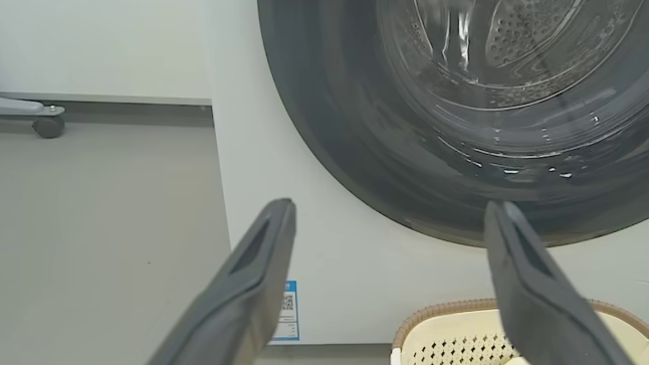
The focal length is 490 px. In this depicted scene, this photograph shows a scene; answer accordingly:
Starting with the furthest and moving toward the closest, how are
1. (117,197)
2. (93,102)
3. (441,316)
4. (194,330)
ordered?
1. (93,102)
2. (117,197)
3. (441,316)
4. (194,330)

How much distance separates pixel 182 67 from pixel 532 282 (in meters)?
1.124

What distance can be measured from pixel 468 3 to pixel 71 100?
40.15 inches

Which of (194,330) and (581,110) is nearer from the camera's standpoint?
(194,330)

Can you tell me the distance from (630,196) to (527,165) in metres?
0.102

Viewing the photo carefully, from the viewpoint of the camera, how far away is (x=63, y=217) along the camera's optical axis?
0.920 meters

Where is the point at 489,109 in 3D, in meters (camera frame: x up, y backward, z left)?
(0.074, -0.486, -0.169)

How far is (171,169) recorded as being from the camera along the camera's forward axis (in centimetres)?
104.0

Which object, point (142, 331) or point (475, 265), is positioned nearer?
point (475, 265)

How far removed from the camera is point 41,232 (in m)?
0.888

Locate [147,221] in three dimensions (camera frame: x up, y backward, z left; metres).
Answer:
(-0.066, -0.900, 0.302)

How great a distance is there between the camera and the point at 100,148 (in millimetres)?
1120

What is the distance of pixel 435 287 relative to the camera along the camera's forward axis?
1.871 ft

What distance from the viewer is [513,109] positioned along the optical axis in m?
0.486

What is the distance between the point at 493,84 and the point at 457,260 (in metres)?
0.199

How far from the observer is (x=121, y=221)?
904mm

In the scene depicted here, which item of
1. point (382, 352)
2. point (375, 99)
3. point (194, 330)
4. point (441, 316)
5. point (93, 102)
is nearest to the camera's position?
point (194, 330)

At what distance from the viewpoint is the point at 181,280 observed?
0.779 metres

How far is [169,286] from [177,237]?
112mm

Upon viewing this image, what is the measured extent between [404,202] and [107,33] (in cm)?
87.3

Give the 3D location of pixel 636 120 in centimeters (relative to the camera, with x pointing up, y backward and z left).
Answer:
(5.8, -43.1, -29.5)

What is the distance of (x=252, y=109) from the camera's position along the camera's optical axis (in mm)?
454
